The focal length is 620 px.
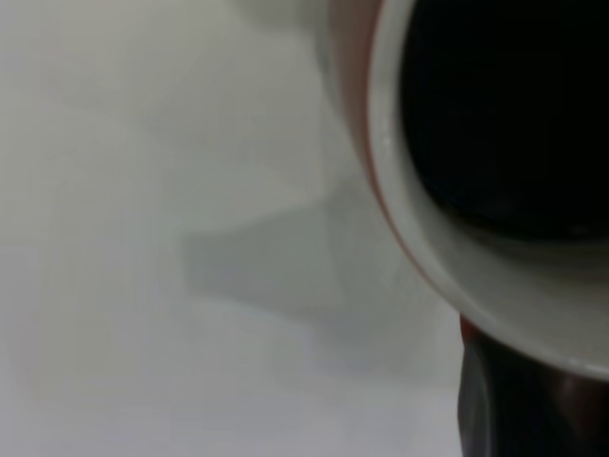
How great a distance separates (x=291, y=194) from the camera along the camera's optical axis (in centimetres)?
19.6

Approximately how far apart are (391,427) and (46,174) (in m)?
0.15

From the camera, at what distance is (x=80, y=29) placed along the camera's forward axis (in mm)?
179

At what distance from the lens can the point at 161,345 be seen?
0.744 feet

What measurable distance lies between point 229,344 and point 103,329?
1.78 inches

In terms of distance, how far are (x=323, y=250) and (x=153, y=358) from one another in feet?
0.26

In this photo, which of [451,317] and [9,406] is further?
[9,406]

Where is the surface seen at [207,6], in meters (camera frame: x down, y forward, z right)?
(-0.061, 0.174, -0.027)

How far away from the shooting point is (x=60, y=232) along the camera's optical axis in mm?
209

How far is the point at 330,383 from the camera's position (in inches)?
9.00

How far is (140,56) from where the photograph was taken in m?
0.18

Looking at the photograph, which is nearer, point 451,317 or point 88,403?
point 451,317

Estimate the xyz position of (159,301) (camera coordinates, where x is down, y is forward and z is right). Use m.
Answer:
(0.026, 0.218, -0.050)

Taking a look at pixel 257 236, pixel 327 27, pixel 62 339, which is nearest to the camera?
pixel 327 27

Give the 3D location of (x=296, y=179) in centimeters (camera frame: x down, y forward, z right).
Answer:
(-1.5, 19.4, -0.3)

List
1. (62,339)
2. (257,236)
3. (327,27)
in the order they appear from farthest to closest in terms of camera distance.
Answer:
(62,339) > (257,236) > (327,27)

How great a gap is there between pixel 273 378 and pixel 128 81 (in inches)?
4.55

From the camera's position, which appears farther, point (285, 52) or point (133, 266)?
point (133, 266)

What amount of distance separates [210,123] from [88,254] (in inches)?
2.54

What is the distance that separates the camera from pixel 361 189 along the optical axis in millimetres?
194

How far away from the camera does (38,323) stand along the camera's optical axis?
0.23m

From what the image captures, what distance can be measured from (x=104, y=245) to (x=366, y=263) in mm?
88

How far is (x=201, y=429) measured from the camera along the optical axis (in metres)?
0.24
